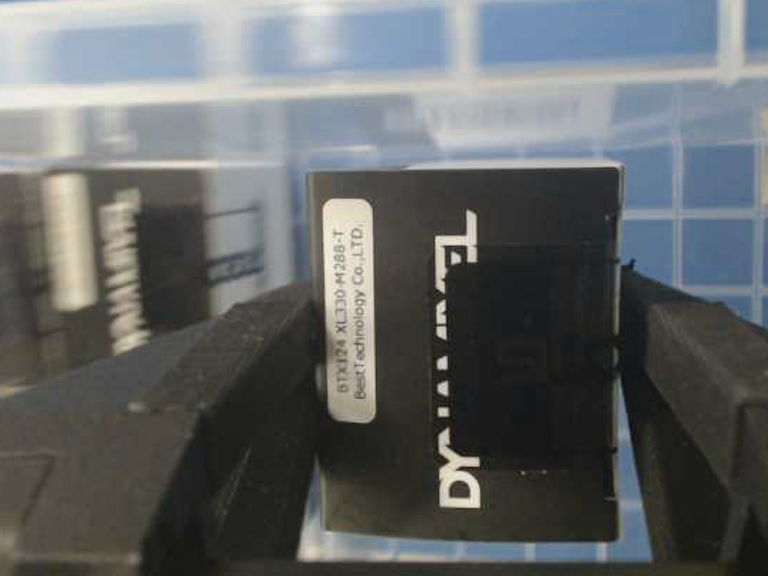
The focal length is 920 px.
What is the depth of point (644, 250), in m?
0.263
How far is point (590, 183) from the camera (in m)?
0.132
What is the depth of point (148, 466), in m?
0.080
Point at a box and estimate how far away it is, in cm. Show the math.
Pixel: (468, 280)
Endpoints: (465, 169), (465, 538)
Apparent size = 538 - 169 = 369 px
Real size ≈ 5.6 cm
Distance from the camera = focal length * real size / apparent size = 920 * 5.6 / 369 = 14.0 cm
